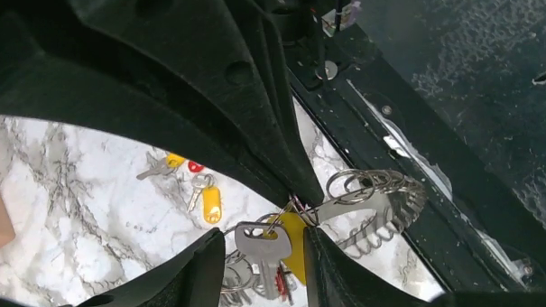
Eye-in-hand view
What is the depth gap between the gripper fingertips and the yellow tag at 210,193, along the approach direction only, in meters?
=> about 0.204 metres
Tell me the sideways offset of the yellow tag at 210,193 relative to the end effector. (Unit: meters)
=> 0.080 metres left
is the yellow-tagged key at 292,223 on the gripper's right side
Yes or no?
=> yes
